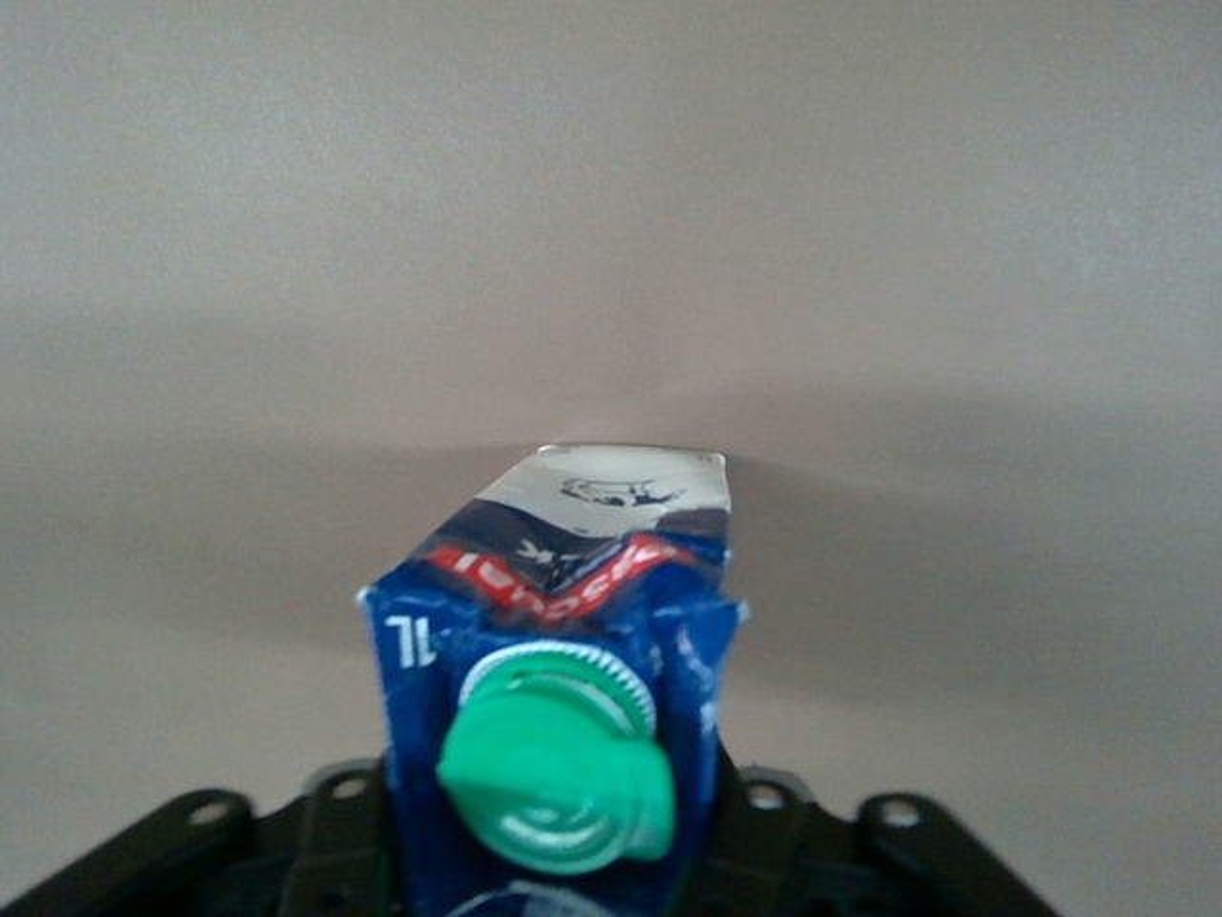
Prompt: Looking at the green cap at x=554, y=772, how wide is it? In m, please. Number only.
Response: 0.032

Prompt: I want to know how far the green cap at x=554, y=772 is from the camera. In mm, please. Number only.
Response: 106

